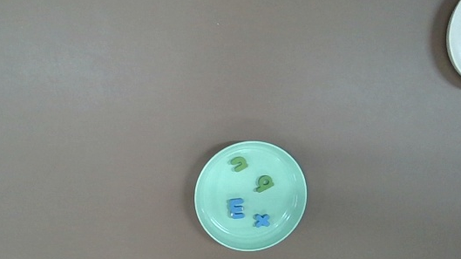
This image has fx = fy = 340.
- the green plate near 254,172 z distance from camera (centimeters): 61
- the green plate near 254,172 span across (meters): 0.20
